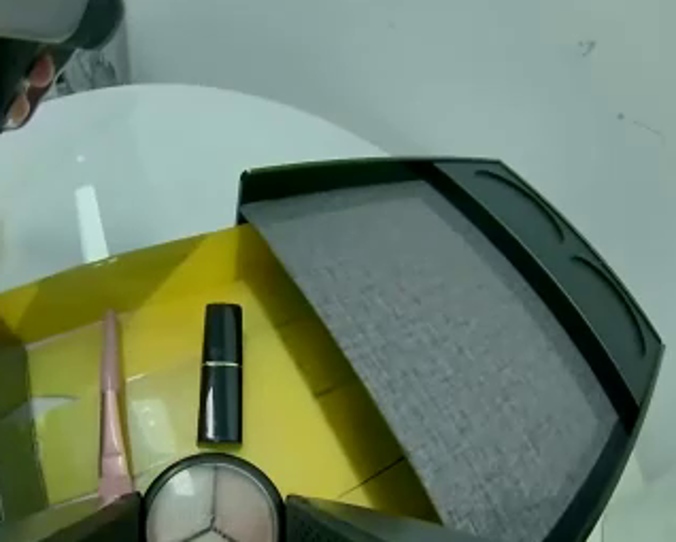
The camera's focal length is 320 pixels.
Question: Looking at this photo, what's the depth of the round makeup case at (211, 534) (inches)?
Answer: 2.9

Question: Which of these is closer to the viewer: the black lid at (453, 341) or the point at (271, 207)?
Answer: black lid at (453, 341)

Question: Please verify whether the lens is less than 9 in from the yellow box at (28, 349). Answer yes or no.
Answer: yes

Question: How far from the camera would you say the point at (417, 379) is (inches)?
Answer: 4.8

